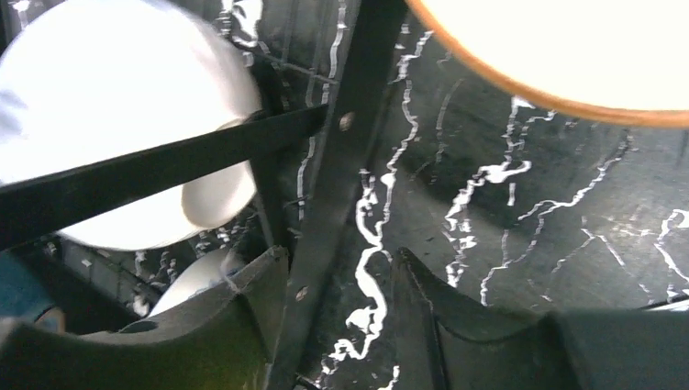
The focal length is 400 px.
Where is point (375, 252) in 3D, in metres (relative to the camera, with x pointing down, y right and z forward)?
(0.034, 0.019, 0.234)

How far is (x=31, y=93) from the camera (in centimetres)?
14.5

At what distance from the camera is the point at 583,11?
0.244ft

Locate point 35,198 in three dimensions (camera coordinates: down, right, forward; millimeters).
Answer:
(1, -59, 77)

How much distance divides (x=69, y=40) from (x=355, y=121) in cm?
11.0

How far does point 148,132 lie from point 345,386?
8.69 inches

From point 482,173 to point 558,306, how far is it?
0.077m

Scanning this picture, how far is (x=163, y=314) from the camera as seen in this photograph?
0.276ft

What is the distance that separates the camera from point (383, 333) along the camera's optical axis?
249 mm

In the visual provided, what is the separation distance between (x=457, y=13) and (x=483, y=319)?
64 millimetres

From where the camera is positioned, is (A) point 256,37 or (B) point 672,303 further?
(A) point 256,37

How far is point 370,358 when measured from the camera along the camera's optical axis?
0.858 ft

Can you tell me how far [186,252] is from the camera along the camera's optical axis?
0.322 metres

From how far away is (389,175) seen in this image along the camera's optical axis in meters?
0.216

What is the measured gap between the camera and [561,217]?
7.05 inches

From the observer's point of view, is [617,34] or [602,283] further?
[602,283]

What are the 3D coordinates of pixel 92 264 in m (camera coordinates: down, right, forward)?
(0.070, -0.252, 0.401)

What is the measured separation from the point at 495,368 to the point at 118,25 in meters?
0.167

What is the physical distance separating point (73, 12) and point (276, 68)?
100mm

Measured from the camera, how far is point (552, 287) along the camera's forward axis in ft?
0.624

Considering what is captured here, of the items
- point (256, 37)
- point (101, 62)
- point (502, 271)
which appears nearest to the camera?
point (101, 62)

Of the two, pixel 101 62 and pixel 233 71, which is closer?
pixel 101 62

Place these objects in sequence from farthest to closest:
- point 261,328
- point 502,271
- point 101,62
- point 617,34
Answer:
point 502,271 → point 101,62 → point 261,328 → point 617,34
